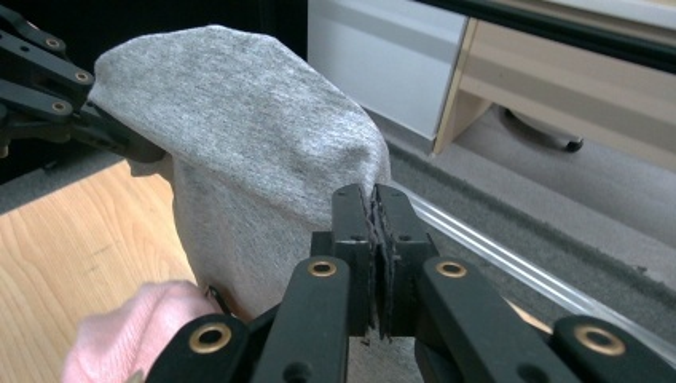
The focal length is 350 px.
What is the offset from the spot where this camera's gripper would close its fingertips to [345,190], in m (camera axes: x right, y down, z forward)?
(-0.006, -0.007, 0.005)

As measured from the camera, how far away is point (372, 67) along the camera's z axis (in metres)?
1.48

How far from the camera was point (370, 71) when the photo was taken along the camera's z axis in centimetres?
149.5

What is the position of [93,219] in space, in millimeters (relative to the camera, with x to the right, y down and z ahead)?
(-322, 37, 454)

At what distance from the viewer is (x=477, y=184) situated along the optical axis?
138.4cm

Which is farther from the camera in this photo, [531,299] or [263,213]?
[531,299]

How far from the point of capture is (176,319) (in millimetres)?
169

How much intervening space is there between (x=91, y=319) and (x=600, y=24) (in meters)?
1.21

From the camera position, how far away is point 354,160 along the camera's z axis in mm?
139

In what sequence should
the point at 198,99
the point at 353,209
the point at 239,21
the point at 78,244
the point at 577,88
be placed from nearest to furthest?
the point at 353,209
the point at 198,99
the point at 78,244
the point at 577,88
the point at 239,21

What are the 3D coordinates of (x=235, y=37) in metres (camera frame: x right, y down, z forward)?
(-0.049, -0.074, 0.166)

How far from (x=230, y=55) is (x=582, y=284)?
127.6cm

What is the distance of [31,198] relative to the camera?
125.9cm

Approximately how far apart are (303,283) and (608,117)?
128.2cm

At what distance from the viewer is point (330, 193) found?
0.14 metres

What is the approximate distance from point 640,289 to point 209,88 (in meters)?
1.40

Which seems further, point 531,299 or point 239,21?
point 239,21

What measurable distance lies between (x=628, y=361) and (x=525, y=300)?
1.16 meters

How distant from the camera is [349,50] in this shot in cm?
151.0

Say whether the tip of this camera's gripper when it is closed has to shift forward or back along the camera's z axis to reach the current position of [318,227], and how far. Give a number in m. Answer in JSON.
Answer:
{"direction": "forward", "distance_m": 0.025}

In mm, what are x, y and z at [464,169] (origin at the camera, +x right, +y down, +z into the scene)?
(532, -89, 1445)

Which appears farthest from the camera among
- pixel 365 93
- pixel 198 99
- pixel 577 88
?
pixel 365 93

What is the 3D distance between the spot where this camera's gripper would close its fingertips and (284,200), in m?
0.04

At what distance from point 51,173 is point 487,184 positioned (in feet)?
5.67

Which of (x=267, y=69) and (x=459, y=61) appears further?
(x=459, y=61)

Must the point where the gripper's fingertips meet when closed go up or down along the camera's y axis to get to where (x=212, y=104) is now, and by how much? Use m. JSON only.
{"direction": "up", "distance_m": 0.047}

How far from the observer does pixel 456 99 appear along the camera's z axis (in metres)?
1.36
